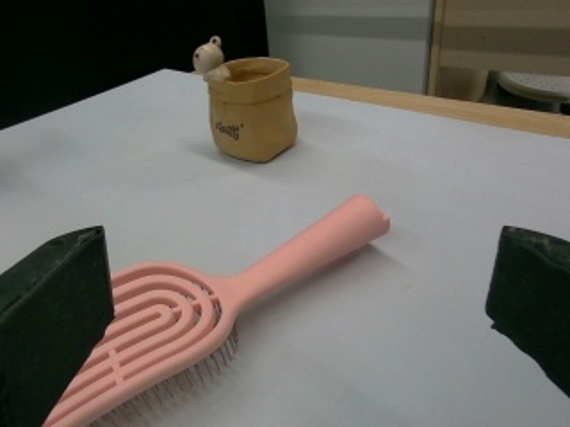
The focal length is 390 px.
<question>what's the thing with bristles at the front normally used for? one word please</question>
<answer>brushing</answer>
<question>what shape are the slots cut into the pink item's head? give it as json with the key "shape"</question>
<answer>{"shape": "nested u-shaped curves"}</answer>
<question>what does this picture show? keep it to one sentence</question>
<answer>a pink hairbrush lies bristles-down on a white tabletop between two dark gripper fingers, with a small tan pot with a little white figure on its rim behind it.</answer>
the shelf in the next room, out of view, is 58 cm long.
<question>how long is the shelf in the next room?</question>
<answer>58 cm long</answer>
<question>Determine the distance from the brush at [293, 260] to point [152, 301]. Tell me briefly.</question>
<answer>Roughly 7.6 centimetres.</answer>
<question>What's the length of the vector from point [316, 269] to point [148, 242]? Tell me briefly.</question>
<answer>~13.2 centimetres</answer>
